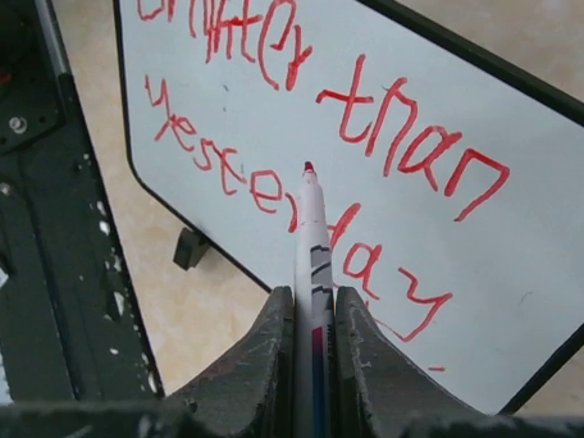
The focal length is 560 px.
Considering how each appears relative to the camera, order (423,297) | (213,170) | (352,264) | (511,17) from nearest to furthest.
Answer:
(423,297) → (352,264) → (213,170) → (511,17)

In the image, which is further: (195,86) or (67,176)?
(67,176)

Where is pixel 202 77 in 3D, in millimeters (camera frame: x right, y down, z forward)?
(-47, -75, 301)

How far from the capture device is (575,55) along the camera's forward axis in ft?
1.166

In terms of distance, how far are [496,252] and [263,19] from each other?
0.473ft

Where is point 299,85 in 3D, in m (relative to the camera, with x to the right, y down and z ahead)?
(0.004, -0.061, 0.254)

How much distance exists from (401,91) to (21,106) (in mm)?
381

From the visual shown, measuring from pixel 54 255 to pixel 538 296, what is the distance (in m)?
0.369

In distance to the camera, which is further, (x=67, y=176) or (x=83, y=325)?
(x=67, y=176)

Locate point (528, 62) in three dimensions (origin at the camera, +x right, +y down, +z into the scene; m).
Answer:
(0.161, -0.107, 0.364)

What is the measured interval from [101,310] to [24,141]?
161 mm

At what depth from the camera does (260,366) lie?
90 millimetres

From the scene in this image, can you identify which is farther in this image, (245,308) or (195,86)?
(245,308)

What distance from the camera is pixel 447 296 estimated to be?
0.257 meters

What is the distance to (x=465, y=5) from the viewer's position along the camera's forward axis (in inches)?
15.19

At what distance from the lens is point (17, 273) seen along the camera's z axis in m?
0.455

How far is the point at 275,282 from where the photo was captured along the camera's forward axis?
35.6 centimetres

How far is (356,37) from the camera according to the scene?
0.220 m

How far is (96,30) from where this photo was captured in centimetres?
48.7

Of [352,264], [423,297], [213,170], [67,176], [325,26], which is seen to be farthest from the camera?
[67,176]

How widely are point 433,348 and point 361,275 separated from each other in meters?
0.053

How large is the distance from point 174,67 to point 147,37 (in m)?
0.023

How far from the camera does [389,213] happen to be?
0.838 ft
